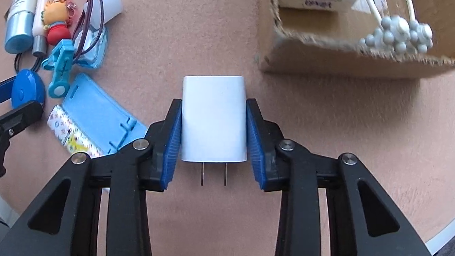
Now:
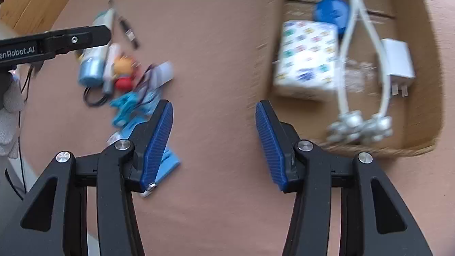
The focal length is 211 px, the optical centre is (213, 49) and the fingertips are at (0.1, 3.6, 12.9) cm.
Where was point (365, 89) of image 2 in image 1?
[382, 2]
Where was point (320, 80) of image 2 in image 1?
out of view
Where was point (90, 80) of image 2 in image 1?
[19, 42]
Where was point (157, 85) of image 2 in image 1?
[99, 23]
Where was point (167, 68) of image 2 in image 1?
out of view
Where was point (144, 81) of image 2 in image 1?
[82, 22]
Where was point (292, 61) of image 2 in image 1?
out of view
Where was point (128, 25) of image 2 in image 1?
out of view
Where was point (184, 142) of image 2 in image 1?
[152, 99]
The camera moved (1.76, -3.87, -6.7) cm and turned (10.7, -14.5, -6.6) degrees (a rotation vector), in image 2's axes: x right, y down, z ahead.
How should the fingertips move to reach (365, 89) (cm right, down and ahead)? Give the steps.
Same point in image 1: (382, 2)
Lens distortion: too large to triangulate
Depth by eye ~ 16.6 cm
Right of the camera ~ 15.1 cm
Down from the camera ~ 3.9 cm
From the fingertips = (right, down, depth) - fingertips = (15.1, 3.9, 16.6) - (0.1, 3.6, 12.9) = (15.0, 0.3, 3.7) cm
If I closed now, would that point be between the fingertips? no
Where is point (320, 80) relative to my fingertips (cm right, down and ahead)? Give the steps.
Same point in image 1: out of view, so can't triangulate
Depth by eye ~ 15.4 cm
Right of the camera ~ 8.7 cm
Down from the camera ~ 2.5 cm
From the fingertips = (right, down, depth) - fingertips = (8.7, 2.5, 15.4) - (0.1, 3.6, 12.9) = (8.6, -1.1, 2.5) cm
If I closed now, would that point be between the fingertips? no
